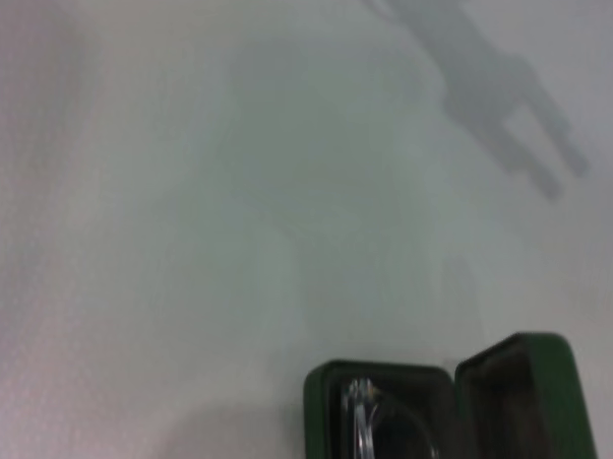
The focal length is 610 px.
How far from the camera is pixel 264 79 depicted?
0.296m

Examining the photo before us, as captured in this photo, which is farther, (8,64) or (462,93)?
(462,93)

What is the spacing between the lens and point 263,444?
0.229 m

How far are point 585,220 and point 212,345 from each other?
10.04 inches

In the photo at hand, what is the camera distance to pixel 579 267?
0.358 m

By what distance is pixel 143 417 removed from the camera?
21.3cm

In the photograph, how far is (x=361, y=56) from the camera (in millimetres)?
335

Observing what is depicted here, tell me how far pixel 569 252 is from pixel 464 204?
0.078 m

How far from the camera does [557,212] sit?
0.367 metres

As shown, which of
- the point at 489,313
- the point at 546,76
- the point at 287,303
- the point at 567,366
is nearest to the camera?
the point at 567,366

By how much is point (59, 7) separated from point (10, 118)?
0.058m

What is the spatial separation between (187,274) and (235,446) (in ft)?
0.217

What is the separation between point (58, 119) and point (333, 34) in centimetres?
15.7

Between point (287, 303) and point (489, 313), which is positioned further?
point (489, 313)

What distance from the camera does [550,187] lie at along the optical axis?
0.372 m

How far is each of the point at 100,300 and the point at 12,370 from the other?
35 mm

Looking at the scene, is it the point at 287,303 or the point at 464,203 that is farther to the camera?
the point at 464,203

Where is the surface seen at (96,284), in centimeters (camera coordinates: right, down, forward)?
(-7.5, 2.0, 22.1)

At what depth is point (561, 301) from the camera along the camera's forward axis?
0.339 m

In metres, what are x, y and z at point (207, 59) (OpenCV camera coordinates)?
(-0.045, -0.078, 0.284)

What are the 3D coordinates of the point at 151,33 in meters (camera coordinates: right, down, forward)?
(-0.068, -0.087, 0.275)

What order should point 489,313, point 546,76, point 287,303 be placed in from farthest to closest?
point 546,76 > point 489,313 > point 287,303

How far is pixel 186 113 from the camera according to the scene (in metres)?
0.267
